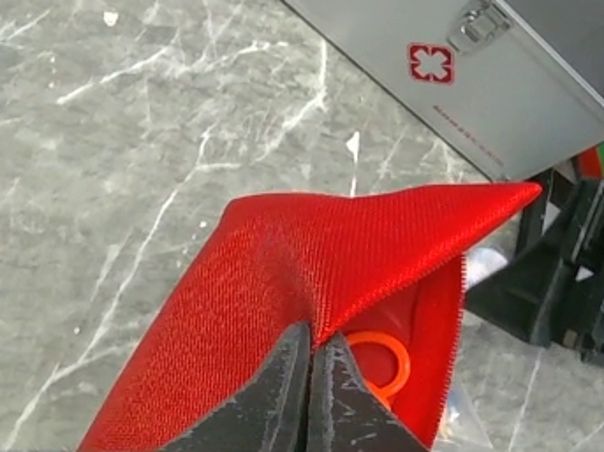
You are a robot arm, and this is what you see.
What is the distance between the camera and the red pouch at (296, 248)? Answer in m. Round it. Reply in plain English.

0.17 meters or so.

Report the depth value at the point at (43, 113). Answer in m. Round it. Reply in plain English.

About 0.38 meters.

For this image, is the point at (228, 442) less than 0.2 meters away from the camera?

yes

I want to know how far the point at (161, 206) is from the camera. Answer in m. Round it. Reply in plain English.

That's 0.40 meters.

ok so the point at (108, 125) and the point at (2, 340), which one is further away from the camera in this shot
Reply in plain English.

It's the point at (108, 125).

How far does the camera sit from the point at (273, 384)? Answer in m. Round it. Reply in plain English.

About 0.11 meters from the camera.

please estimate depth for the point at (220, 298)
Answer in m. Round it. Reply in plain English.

That's 0.19 meters.

